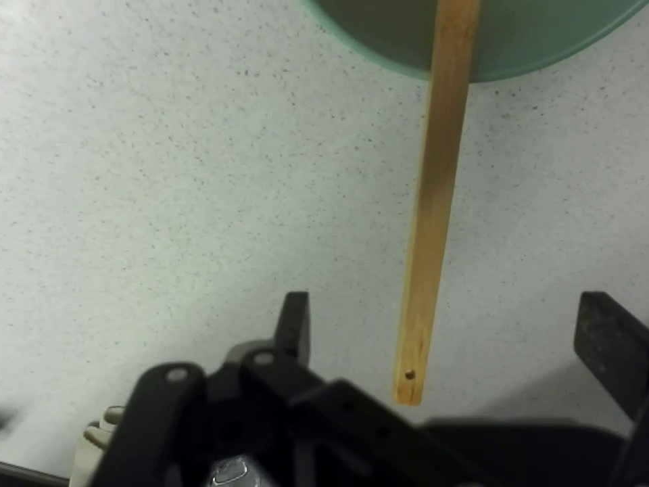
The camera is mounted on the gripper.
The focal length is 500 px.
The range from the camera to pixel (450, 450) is 7.9 cm.
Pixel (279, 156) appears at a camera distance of 32.4 cm.
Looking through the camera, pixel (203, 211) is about 35.2 cm away.
